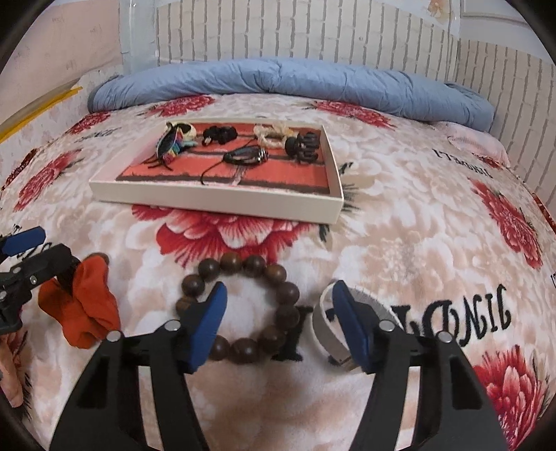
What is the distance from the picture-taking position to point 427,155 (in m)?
0.393

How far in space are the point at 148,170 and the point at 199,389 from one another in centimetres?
30.2

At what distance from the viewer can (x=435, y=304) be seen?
14.9 cm

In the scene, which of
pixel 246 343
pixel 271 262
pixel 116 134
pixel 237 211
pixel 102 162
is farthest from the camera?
pixel 116 134

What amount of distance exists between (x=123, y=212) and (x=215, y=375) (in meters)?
0.221

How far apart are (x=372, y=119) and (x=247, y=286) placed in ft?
1.989

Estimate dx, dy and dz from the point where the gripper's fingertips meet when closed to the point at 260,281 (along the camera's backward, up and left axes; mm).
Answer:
(-44, -8, 16)

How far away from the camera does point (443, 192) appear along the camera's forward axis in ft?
0.932

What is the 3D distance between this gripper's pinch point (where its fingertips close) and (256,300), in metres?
0.042

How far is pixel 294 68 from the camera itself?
25.26 inches

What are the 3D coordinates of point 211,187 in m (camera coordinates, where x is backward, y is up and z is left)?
(-0.199, 0.039, 0.065)

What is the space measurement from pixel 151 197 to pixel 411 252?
0.294m

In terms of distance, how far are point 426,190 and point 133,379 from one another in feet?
1.272

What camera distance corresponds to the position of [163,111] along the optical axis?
0.528 metres

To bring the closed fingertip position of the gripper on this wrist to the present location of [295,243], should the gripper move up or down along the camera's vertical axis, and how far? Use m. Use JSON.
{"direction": "up", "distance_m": 0.021}

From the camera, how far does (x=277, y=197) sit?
0.663 ft

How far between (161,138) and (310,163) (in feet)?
0.774

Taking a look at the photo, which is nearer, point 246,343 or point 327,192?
point 246,343

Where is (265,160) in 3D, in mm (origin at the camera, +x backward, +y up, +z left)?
(-297, 97, 19)

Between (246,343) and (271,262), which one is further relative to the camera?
(271,262)

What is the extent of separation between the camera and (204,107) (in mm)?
550

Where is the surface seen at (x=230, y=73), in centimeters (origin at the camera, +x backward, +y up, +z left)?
(-63.5, 57.7, 18.1)

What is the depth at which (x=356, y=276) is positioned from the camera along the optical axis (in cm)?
18.1

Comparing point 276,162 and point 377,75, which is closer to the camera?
point 276,162

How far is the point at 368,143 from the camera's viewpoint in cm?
38.2

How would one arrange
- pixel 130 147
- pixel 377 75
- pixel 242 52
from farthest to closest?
1. pixel 242 52
2. pixel 377 75
3. pixel 130 147

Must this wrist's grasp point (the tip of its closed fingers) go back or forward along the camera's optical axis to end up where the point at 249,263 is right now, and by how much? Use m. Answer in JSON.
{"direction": "forward", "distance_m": 0.041}
